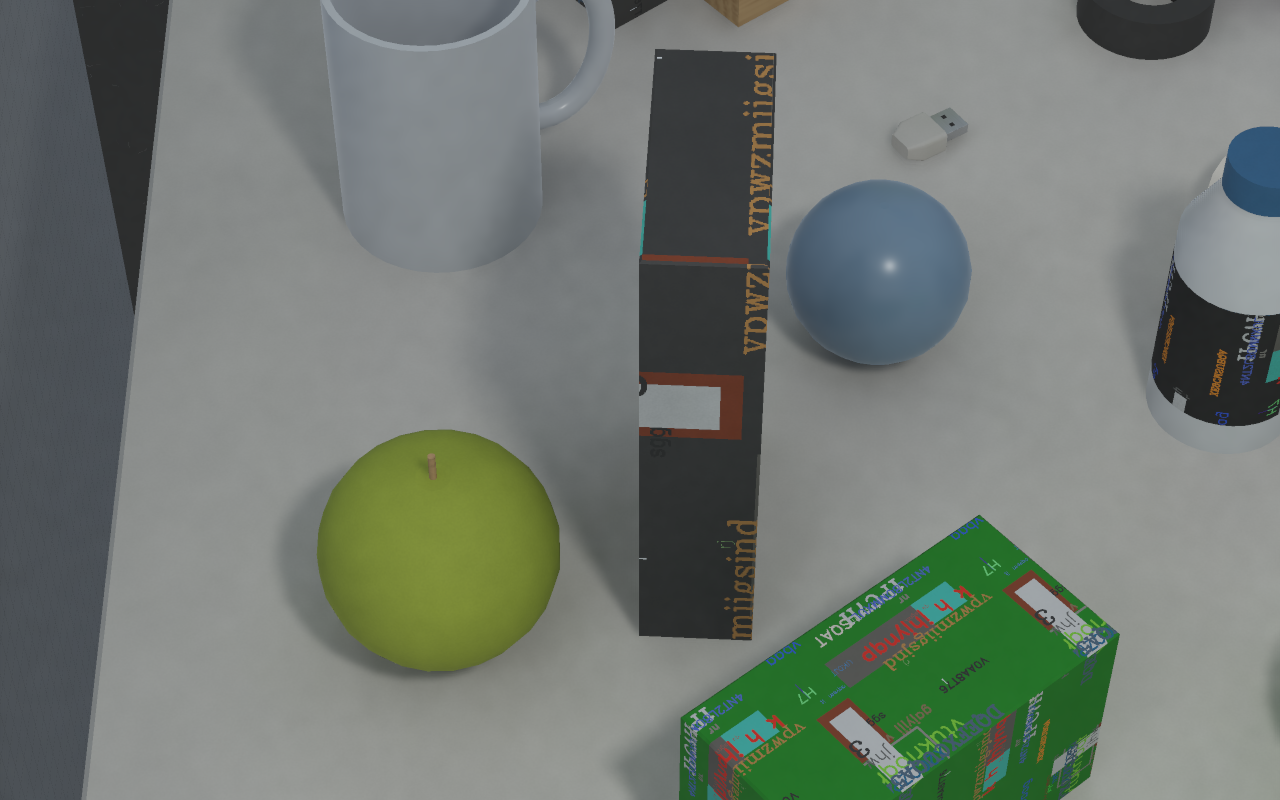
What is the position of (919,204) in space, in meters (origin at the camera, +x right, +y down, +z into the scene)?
(0.099, -0.069, 0.989)

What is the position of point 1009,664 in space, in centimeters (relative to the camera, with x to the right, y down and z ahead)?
(11.1, 7.9, 83.7)

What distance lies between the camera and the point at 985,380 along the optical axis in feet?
3.343

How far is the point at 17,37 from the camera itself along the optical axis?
4.616 ft

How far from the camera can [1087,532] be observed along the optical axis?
971 mm

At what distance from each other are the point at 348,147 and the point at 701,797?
310mm

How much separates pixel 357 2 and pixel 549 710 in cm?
28.4

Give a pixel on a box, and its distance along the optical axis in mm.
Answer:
[703,339], 831 mm

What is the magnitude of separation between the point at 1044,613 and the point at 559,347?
0.822 feet

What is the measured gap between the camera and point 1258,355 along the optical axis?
957mm

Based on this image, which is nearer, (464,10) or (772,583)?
(772,583)

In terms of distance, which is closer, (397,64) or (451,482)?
(451,482)

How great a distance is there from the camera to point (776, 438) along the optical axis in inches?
39.37

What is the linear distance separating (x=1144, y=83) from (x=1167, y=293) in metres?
0.181

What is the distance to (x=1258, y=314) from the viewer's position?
942 mm

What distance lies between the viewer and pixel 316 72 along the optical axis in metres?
1.132

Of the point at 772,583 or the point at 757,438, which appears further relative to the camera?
the point at 772,583

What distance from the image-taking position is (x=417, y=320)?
1039 millimetres
